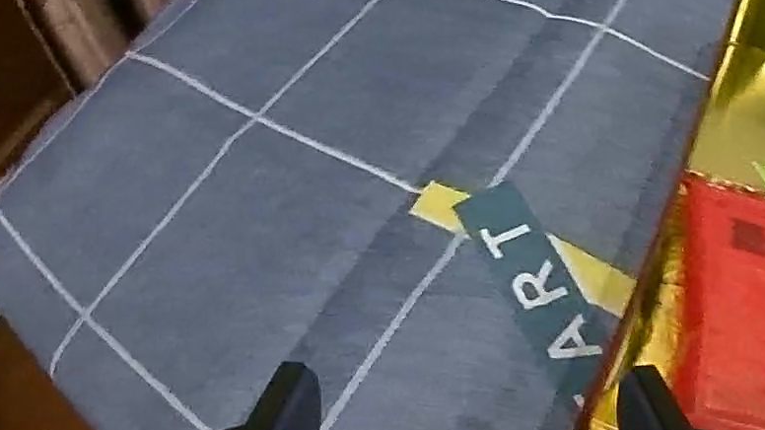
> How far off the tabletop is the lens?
20.3 cm
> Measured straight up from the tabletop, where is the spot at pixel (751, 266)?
4.2 cm
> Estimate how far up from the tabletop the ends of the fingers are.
7.5 cm
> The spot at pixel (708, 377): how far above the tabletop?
5.1 cm
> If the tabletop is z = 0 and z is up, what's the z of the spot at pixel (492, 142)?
0.0 cm
